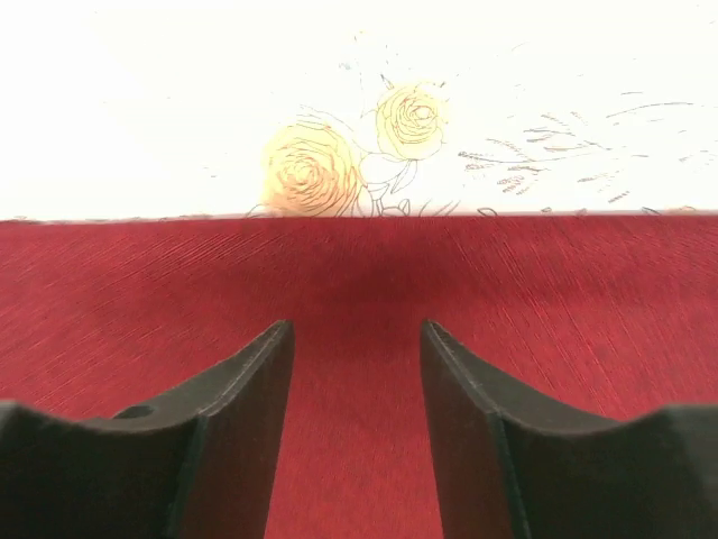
Operator: Ignoring left-right and up-down, how far ahead of the fingers along the approach axis is the cloth at [359, 281], in cm? Digits only.
Robot: 2.2
